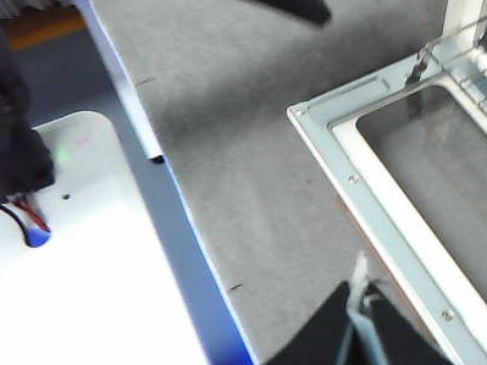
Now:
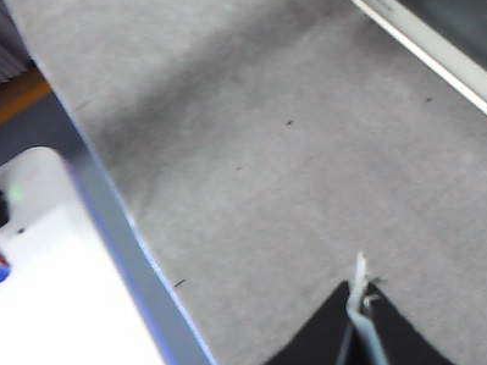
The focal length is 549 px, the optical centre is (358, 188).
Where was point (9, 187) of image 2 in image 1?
[57, 147]
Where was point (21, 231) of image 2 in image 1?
[66, 197]
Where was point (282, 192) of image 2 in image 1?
[350, 215]
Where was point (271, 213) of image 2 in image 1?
[337, 234]
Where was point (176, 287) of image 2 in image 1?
[232, 290]
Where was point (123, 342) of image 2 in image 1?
[168, 338]
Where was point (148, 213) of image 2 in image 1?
[207, 207]
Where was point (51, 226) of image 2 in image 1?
[100, 199]
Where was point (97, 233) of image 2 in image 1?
[149, 217]
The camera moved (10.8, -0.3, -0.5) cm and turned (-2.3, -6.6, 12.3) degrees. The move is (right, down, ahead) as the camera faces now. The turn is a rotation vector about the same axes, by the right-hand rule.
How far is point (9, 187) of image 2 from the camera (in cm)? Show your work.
Match in image 1: (57, 147)
Lens distortion: small
Without the rotation = (57, 147) rotated by (2.3, 6.6, -12.3) degrees = (130, 183)
Parallax in x = 130 - 9 = 121 px
Pixels from centre = 130 - 358 = -228 px
Depth = (focal length * move right - pixels from centre * move ahead) / parallax = (549 * 10.8 - (-228) * (-0.5)) / 121 = (5929.2 - 114) / 121 = 5815.2 / 121 = 48.1 cm
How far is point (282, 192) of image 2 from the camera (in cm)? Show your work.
Match in image 1: (350, 215)
Lens distortion: small
Without the rotation = (350, 215) rotated by (2.3, 6.6, -12.3) degrees = (417, 187)
Parallax in x = 417 - 282 = 135 px
Pixels from centre = 417 - 358 = 59 px
Depth = (focal length * move right - pixels from centre * move ahead) / parallax = (549 * 10.8 - 59 * (-0.5)) / 135 = (5929.2 - (-29.5)) / 135 = 5958.7 / 135 = 44.1 cm
